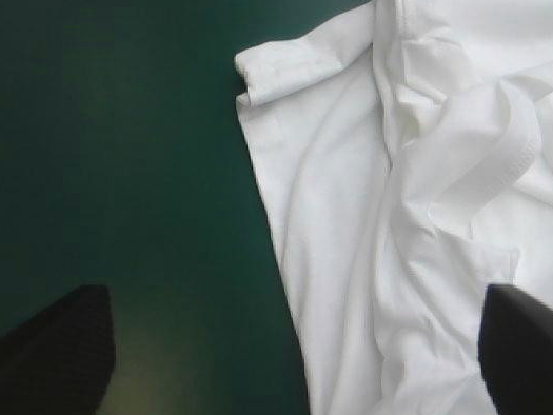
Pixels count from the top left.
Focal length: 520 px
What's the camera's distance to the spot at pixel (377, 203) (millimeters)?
About 303 mm
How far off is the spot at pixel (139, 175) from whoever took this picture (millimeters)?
About 343 mm
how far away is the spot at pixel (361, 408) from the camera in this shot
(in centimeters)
About 27.9 cm
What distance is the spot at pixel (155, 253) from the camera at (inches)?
About 13.0 in
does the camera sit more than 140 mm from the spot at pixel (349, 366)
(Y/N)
Y
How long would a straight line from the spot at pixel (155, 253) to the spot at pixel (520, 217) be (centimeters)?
About 22.2 cm
